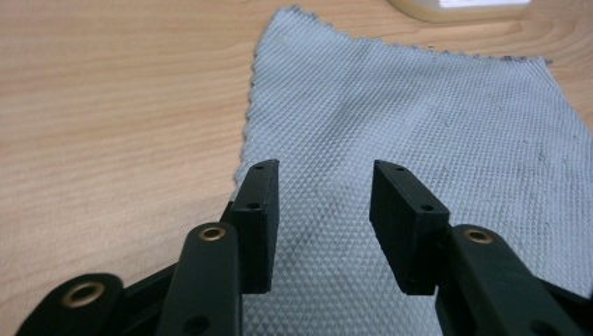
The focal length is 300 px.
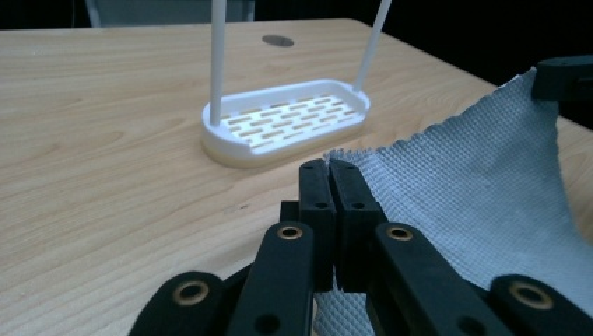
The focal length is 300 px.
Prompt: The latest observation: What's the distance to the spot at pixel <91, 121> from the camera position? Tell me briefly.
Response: 24.7 cm, roughly.

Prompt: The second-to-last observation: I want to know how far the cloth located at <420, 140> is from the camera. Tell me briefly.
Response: About 18.3 cm.

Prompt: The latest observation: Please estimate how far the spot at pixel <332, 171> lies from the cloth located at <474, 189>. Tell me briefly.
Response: Approximately 14.8 cm.

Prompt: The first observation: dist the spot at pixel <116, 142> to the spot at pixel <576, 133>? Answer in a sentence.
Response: That's roughly 29.6 cm.

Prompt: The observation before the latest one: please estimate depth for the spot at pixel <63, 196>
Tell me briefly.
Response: Roughly 12.7 cm from the viewpoint.

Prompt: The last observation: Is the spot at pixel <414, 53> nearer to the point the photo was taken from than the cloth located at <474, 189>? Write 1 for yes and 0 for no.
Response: 0

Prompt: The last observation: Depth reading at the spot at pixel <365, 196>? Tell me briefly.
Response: Roughly 8.5 cm.

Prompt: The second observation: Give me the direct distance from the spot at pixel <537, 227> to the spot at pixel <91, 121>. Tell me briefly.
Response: Close to 35.0 cm.

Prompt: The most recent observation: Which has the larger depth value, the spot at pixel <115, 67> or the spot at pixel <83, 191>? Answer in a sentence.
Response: The spot at pixel <115, 67> lies farther out.

